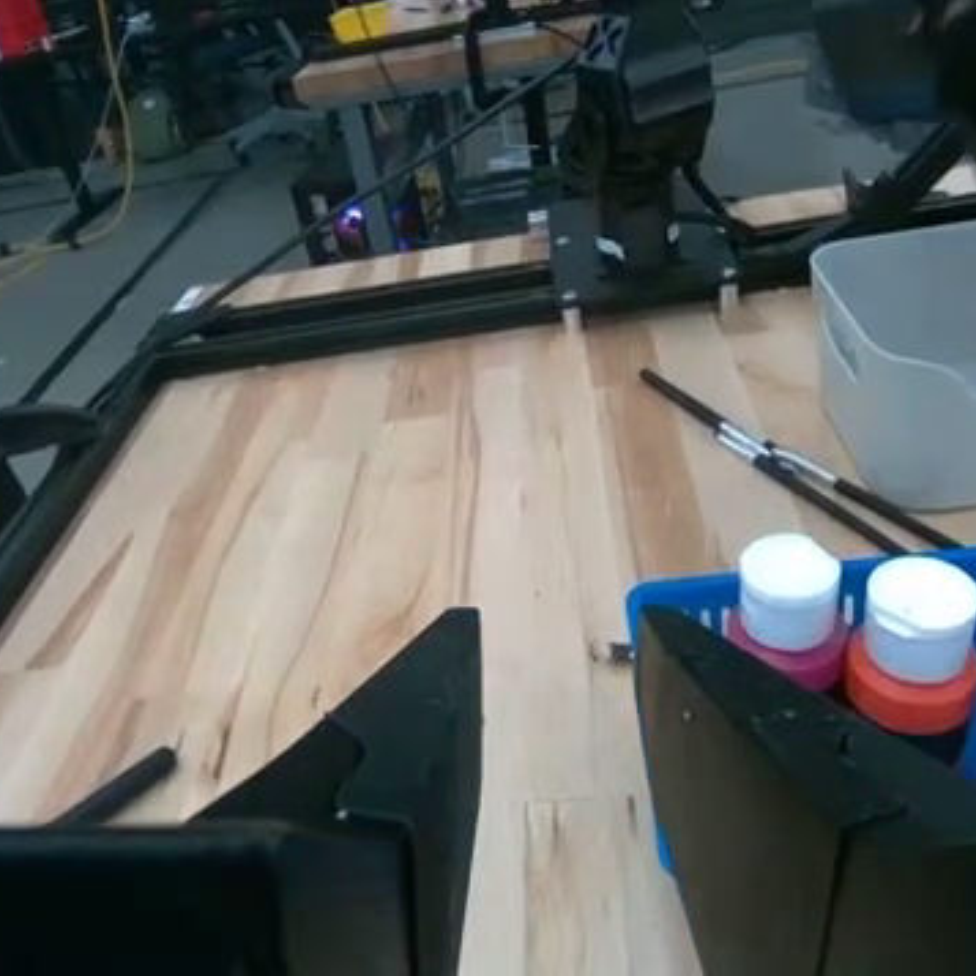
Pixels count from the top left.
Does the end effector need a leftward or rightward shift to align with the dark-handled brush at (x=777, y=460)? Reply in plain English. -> right
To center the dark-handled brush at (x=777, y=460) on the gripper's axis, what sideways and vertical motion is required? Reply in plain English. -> Move 13.5 cm right and 8.2 cm down.
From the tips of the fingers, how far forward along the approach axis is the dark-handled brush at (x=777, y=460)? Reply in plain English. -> Looks like 33.1 cm.
